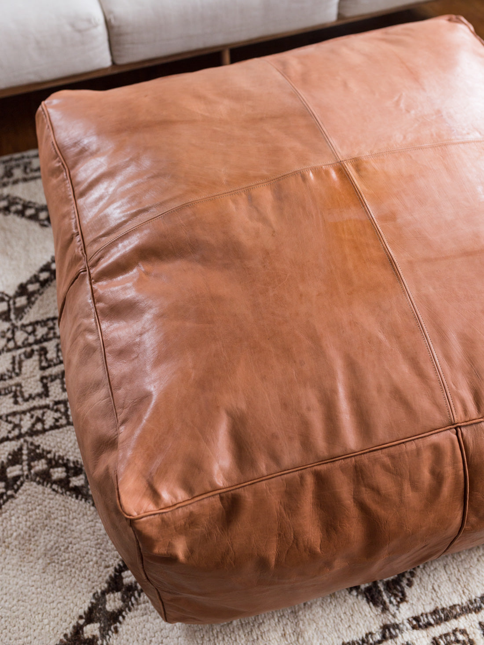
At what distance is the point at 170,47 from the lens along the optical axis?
1.55m

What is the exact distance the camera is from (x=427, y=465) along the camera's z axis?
0.64m

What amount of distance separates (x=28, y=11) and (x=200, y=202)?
104 centimetres

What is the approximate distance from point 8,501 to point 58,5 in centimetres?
126

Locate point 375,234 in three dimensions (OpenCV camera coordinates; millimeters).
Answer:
(183, -121, 721)

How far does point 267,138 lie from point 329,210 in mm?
179

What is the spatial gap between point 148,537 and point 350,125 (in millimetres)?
661

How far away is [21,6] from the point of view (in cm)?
140

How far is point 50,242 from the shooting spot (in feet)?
4.66

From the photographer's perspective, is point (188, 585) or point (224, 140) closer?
point (188, 585)

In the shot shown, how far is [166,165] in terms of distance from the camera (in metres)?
0.81

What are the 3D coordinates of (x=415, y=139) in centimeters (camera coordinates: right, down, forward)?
(27, -28, 81)

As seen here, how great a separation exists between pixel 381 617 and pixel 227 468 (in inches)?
20.7

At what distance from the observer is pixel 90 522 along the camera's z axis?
1021mm

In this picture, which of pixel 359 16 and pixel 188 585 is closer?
pixel 188 585

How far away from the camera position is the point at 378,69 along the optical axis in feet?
3.02

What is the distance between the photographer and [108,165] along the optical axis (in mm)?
848

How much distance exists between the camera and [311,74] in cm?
93

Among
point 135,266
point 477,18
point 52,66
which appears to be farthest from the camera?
point 477,18

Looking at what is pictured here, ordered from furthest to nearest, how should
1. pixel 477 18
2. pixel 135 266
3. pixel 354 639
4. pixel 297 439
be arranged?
pixel 477 18
pixel 354 639
pixel 135 266
pixel 297 439

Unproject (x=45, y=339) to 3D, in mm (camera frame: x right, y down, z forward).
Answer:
(-476, 40, 1267)

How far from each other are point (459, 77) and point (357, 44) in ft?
0.71

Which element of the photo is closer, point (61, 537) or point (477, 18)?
point (61, 537)
